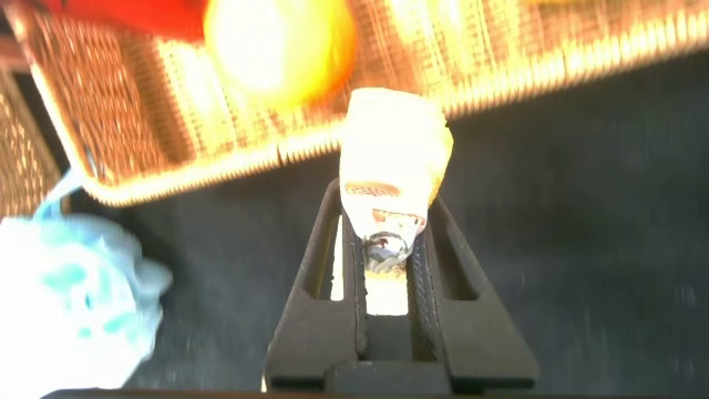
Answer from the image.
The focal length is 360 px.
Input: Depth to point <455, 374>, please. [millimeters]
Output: 69 mm
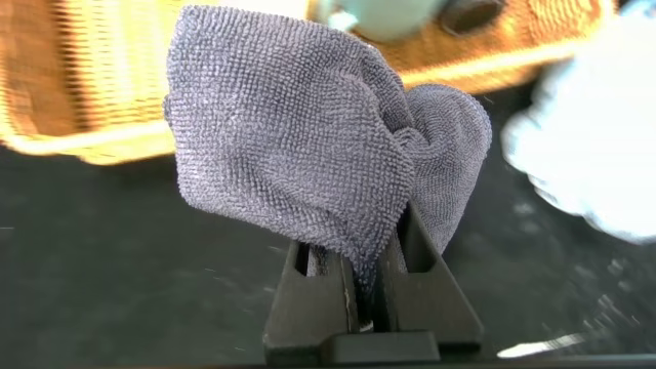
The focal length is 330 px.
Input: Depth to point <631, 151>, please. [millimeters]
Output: 212 mm
